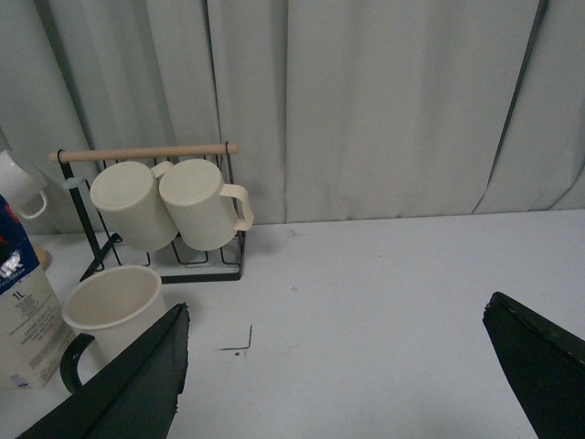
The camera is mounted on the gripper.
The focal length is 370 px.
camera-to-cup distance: 407 millimeters
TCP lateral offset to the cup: 214 millimeters to the left
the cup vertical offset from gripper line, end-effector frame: 216 millimeters down
